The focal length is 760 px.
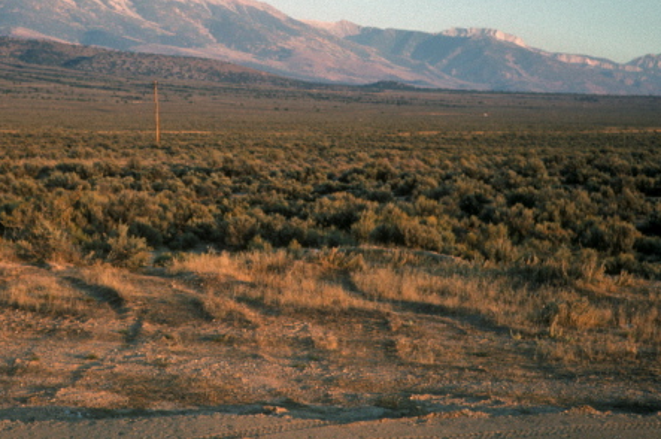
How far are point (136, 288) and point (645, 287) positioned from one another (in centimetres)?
720

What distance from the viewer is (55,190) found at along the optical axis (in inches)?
800

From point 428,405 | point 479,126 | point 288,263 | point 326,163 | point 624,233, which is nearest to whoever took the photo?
point 428,405

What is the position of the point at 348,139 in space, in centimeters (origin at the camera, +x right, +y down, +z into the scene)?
(113, -562, 5323)

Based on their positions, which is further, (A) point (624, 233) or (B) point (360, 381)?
(A) point (624, 233)

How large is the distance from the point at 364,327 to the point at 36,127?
58043mm

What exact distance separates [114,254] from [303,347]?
5028 millimetres

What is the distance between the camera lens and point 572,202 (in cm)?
2023

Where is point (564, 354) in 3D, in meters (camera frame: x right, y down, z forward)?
(2.29, 1.32, 8.25)

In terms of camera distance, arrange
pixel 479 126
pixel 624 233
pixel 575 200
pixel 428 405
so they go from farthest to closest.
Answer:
pixel 479 126
pixel 575 200
pixel 624 233
pixel 428 405

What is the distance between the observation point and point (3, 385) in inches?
253

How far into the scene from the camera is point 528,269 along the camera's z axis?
12340 millimetres

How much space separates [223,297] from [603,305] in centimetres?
490

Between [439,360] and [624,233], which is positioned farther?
[624,233]

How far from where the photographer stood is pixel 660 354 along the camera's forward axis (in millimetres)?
8497

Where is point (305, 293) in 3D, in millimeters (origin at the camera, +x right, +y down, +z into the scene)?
(-369, 957, 10217)

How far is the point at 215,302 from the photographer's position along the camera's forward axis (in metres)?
9.60

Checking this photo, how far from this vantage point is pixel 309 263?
1194 centimetres

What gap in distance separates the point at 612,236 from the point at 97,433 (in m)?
13.1

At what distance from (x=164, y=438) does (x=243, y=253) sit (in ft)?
27.3

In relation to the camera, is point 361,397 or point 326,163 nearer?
point 361,397

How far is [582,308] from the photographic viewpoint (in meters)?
9.85

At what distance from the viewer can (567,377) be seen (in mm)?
7672
